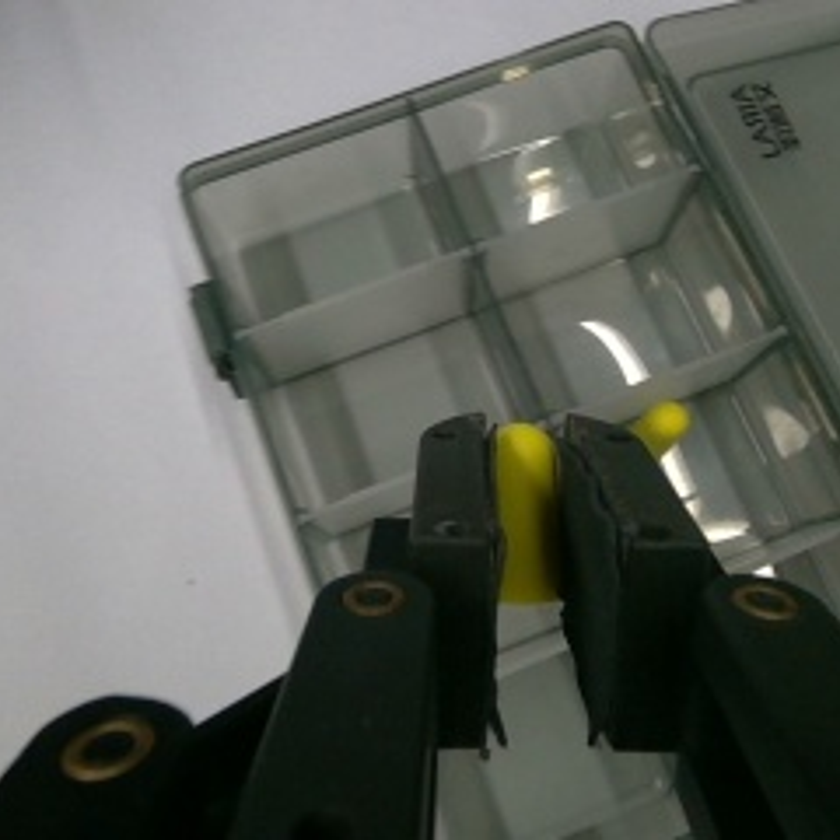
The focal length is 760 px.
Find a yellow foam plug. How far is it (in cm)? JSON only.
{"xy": [523, 446], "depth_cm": 9.4}
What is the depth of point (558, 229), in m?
0.198
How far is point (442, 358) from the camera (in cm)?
22.6
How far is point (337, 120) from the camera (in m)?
0.202
